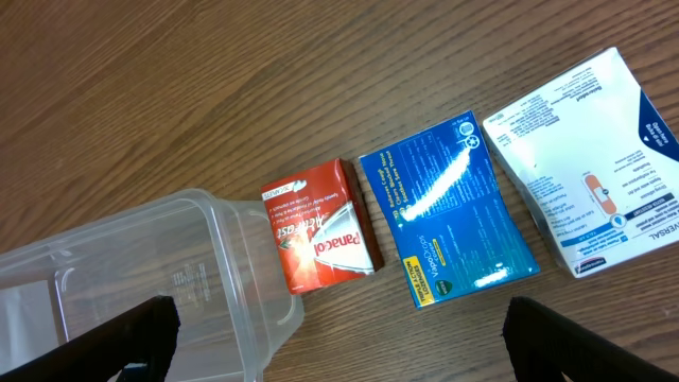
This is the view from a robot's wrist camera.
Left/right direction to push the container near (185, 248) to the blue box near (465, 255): right.
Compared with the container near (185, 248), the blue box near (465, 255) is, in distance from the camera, closer.
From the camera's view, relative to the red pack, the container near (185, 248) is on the left.
